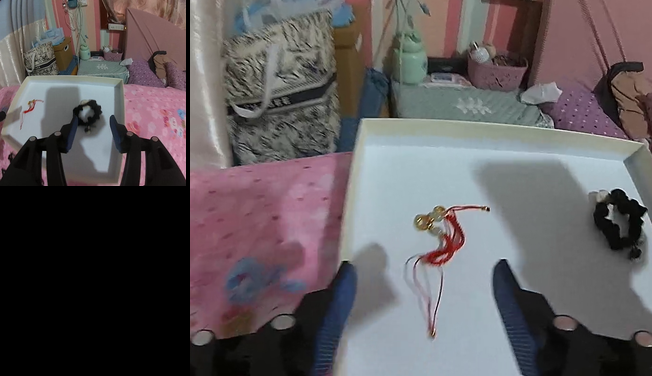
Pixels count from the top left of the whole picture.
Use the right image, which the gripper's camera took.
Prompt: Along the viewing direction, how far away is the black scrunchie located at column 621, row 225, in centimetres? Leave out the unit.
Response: 23.8

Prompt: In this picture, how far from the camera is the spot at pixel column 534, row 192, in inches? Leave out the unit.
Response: 10.2

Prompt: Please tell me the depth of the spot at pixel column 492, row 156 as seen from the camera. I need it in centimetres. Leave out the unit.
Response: 28.2

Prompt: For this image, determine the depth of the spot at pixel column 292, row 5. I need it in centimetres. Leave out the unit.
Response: 62.7

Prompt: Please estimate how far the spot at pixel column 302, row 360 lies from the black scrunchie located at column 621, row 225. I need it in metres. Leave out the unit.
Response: 0.290

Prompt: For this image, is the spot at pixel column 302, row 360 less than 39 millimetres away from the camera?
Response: nope

